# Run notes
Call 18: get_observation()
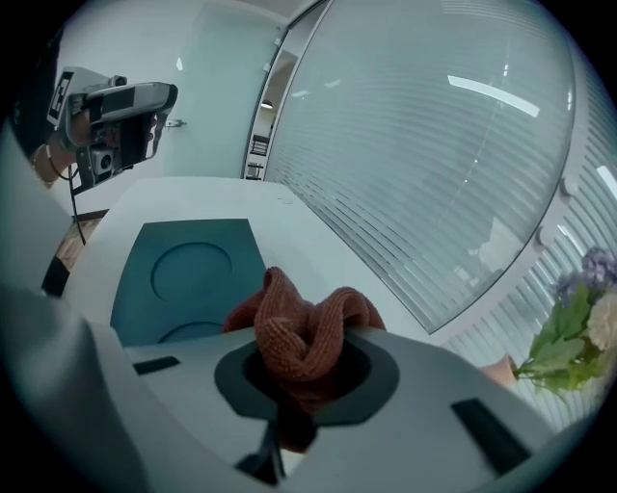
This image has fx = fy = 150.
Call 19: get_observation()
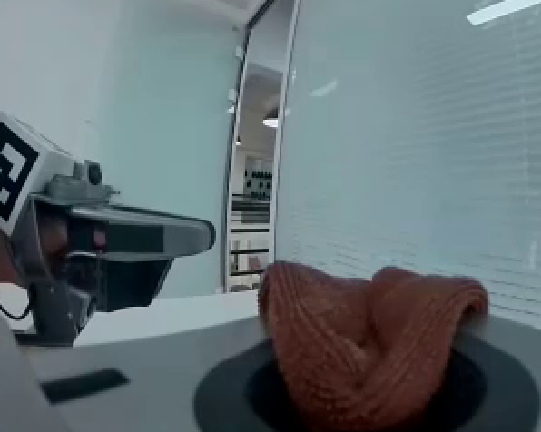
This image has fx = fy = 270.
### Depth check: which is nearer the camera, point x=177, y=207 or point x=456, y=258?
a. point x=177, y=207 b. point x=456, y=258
b.

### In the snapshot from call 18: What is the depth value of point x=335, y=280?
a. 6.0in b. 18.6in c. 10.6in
c.

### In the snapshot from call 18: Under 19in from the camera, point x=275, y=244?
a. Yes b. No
a.

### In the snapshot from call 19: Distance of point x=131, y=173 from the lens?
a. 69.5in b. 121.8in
a.

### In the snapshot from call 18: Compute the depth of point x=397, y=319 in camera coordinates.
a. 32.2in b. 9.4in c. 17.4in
b.

